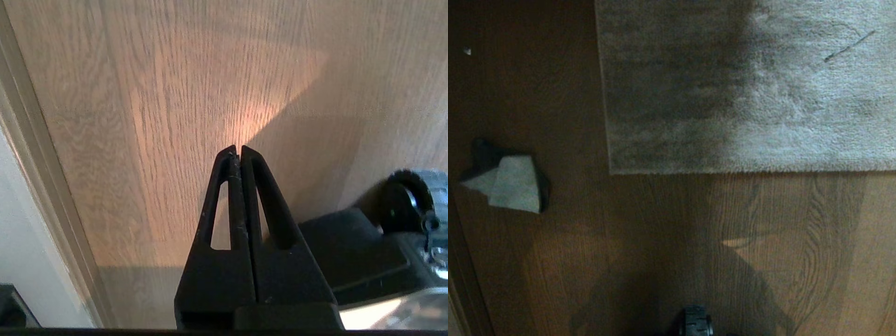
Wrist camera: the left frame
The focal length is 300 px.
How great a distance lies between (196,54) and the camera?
40.6 cm

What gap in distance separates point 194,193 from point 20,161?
0.27 m

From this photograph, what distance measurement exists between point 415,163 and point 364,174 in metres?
0.09

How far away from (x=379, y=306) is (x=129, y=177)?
0.40 metres

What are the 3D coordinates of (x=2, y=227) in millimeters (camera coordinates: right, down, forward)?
(-290, 78, 384)

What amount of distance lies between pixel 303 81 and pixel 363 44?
0.282ft

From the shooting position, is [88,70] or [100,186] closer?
[88,70]

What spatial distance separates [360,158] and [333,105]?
0.12 m

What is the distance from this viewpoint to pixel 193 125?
0.47 m

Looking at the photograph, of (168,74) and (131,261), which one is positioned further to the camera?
(131,261)

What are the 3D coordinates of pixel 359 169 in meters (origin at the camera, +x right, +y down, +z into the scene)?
(0.233, 0.002, 0.534)

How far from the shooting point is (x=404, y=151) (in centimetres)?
51.6

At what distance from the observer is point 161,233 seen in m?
0.61

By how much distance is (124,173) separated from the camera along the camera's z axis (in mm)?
514

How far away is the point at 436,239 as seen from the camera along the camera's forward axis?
37.4cm

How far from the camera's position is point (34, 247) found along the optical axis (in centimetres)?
45.6

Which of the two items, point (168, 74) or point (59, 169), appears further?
point (59, 169)

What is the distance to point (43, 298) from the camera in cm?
48.3

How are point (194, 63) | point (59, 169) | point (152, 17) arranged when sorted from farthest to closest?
point (59, 169) → point (194, 63) → point (152, 17)

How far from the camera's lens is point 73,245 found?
0.56m

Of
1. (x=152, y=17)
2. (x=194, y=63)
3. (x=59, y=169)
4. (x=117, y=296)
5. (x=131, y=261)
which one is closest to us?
(x=152, y=17)

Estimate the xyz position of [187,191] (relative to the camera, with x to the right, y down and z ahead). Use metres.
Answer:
(-0.067, 0.043, 0.547)

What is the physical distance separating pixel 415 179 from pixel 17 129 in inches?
22.44
